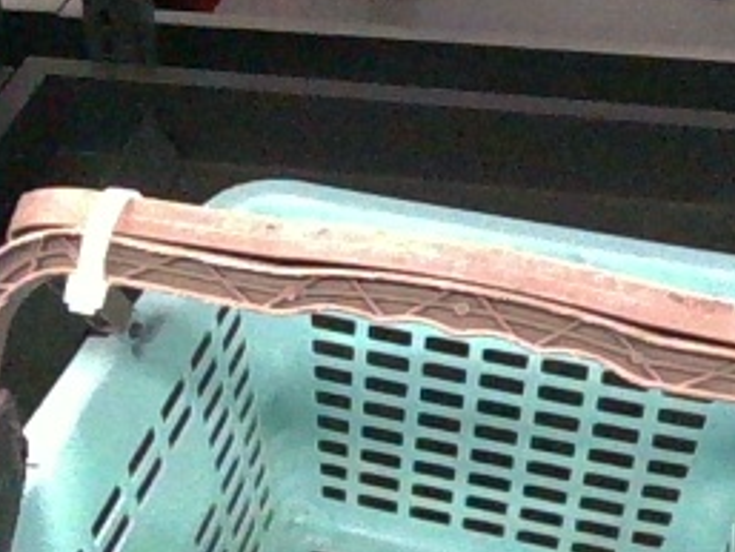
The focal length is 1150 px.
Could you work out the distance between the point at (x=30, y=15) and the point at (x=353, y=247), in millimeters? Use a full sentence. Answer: Between the point at (x=30, y=15) and the point at (x=353, y=247), the distance is 741 mm.
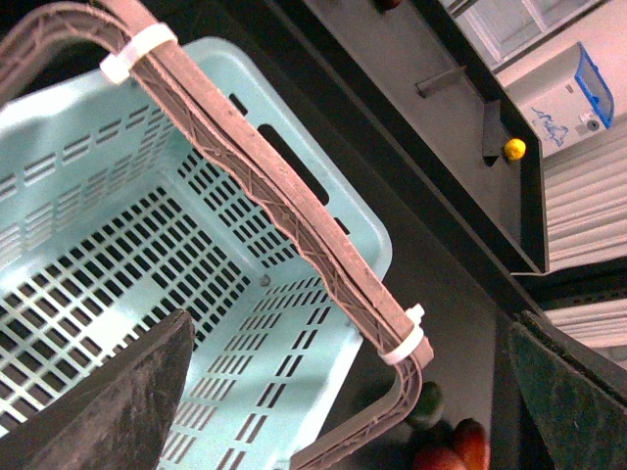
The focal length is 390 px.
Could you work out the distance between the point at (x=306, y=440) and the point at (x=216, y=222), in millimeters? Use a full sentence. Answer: Between the point at (x=306, y=440) and the point at (x=216, y=222), the distance is 310 mm.
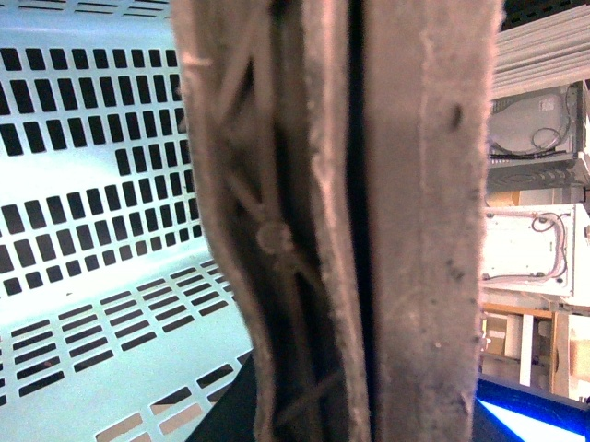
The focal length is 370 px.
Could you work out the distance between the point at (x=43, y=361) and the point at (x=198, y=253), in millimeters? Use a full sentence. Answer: Between the point at (x=43, y=361) and the point at (x=198, y=253), the distance is 146 mm.
